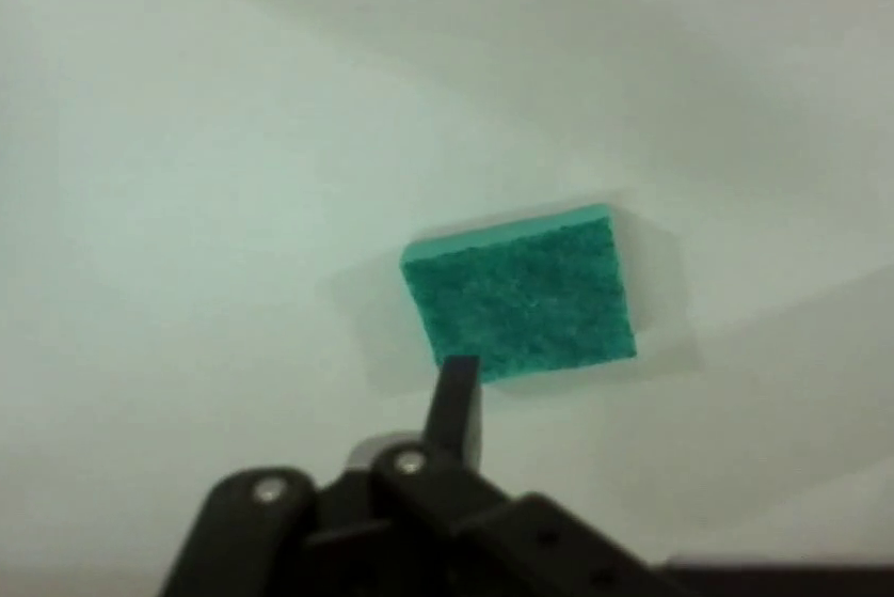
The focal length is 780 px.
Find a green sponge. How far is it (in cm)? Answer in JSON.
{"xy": [515, 285], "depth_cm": 30.6}
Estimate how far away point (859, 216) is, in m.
0.307
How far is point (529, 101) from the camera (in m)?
0.288
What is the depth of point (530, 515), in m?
0.095
